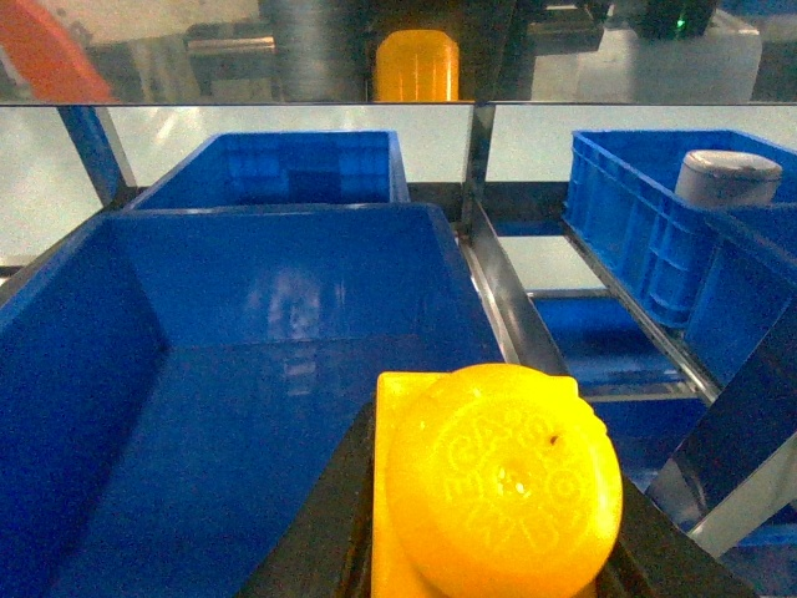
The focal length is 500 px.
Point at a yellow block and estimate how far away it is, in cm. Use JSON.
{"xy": [491, 479], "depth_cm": 6.3}
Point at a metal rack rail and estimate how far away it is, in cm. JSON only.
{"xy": [504, 313], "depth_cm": 73.5}
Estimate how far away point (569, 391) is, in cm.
7.0
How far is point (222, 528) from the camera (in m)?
0.408
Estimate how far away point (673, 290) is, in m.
0.640
